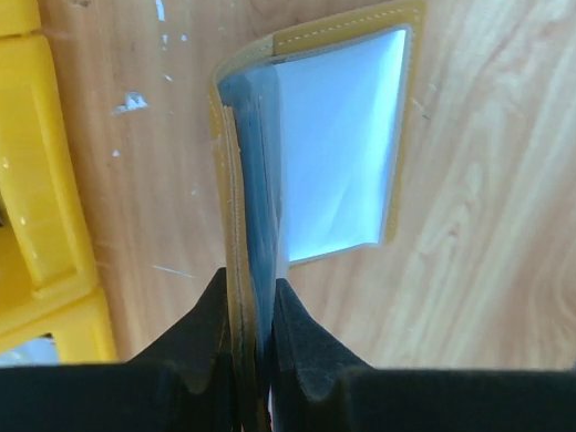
Looking through the camera, the spot at pixel (427, 140) is about 192 mm away.
From the camera's viewpoint, the farther of the spot at pixel (289, 34) and the spot at pixel (101, 88) is the spot at pixel (101, 88).
From the lens, the spot at pixel (312, 154) is about 158 mm away.
Comparing the spot at pixel (492, 294) with the spot at pixel (6, 127), the object at greater depth is the spot at pixel (492, 294).
